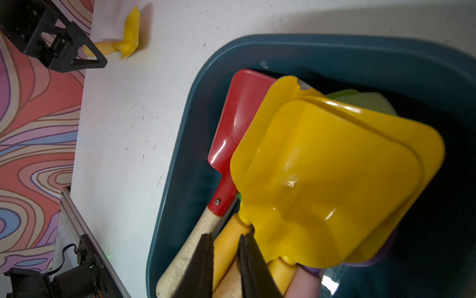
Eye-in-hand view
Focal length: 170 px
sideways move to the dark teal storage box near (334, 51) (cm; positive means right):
5.4
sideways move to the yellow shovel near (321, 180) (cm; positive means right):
5.2
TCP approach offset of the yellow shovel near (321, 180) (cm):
1.5
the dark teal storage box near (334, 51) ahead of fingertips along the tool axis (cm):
3.6
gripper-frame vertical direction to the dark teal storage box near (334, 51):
up
